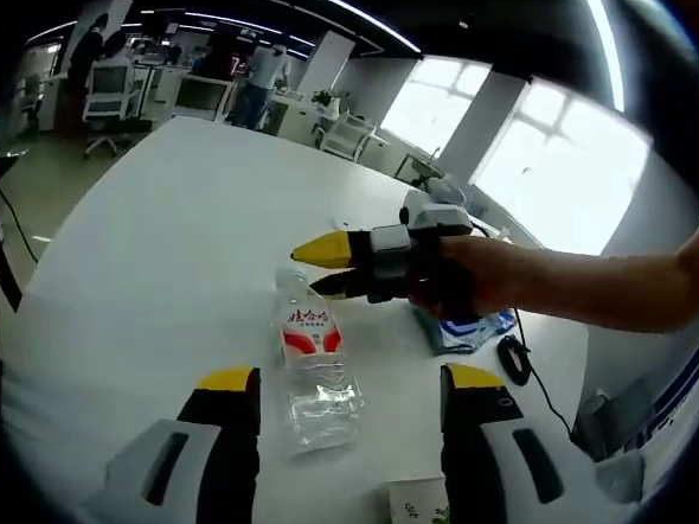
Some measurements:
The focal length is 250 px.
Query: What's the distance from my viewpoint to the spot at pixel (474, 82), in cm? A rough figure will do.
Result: 257 centimeters
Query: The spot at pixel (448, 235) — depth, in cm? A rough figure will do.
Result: 24 centimeters
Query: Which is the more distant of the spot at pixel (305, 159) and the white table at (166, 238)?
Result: the spot at pixel (305, 159)
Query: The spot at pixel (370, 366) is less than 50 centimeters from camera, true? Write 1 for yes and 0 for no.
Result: 1
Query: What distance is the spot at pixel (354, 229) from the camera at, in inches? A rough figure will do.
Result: 19 inches
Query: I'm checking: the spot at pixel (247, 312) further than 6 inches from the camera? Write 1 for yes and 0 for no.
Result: 1
